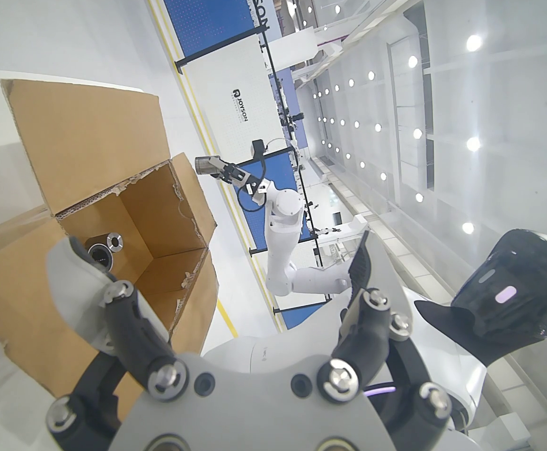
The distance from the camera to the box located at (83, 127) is 8.7 inches.
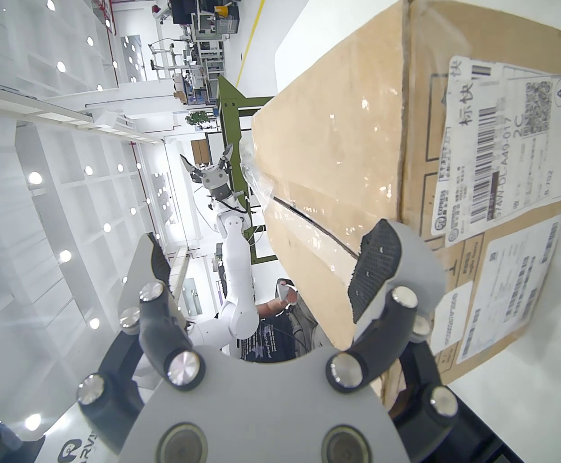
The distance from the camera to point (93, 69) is 179.5 inches.
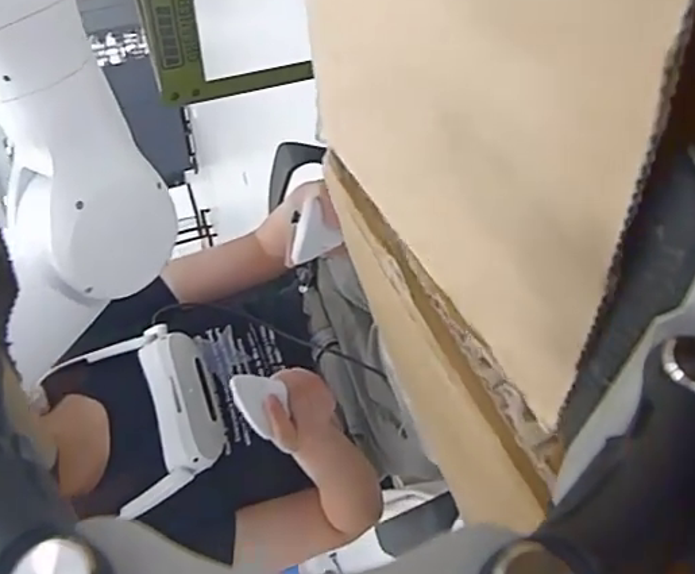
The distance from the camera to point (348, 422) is 35.1 inches.
